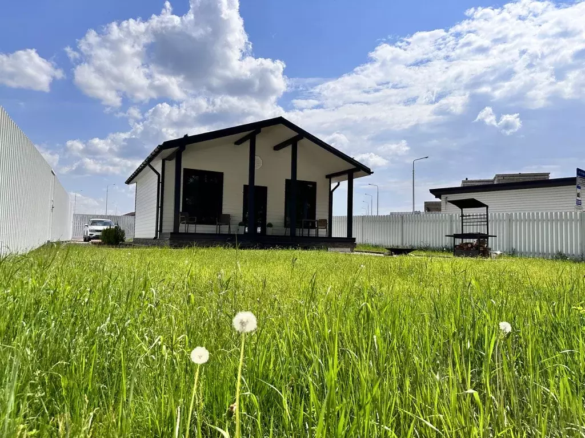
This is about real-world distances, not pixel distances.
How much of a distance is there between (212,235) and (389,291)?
11.1m

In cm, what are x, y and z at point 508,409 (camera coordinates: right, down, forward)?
(74, 65, 128)

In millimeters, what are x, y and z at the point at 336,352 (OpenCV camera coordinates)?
(137, 418, 1173)

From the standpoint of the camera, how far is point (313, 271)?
4828 millimetres

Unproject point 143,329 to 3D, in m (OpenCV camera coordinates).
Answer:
(-0.74, 0.55, 1.85)

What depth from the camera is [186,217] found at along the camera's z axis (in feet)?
44.0

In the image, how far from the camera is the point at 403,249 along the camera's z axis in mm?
12398

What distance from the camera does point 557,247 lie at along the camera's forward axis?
53.4 feet

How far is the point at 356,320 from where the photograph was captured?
1997 millimetres

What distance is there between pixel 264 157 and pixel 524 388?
15.1 m

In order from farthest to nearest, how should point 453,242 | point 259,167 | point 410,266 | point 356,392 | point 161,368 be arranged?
point 453,242, point 259,167, point 410,266, point 161,368, point 356,392

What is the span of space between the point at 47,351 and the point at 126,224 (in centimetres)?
3962

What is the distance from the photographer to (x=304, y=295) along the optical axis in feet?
8.98

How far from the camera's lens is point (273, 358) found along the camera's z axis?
1.45 metres

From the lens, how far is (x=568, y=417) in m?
1.12

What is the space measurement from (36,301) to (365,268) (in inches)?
156

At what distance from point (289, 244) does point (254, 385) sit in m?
13.0

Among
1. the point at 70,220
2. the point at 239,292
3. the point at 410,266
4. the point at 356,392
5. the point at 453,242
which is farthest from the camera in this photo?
the point at 70,220

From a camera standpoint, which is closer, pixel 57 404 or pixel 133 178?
pixel 57 404

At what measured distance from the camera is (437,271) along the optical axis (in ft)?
17.1

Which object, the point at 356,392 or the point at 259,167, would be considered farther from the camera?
the point at 259,167

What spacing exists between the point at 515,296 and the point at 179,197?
1163cm

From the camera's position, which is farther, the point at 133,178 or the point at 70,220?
the point at 70,220
